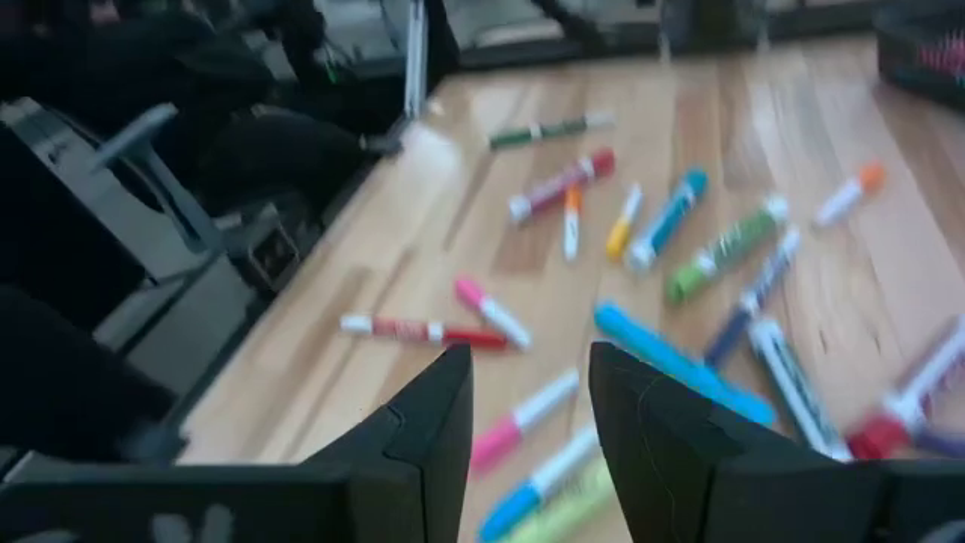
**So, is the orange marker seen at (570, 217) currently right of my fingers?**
yes

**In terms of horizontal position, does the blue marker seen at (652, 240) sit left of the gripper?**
no

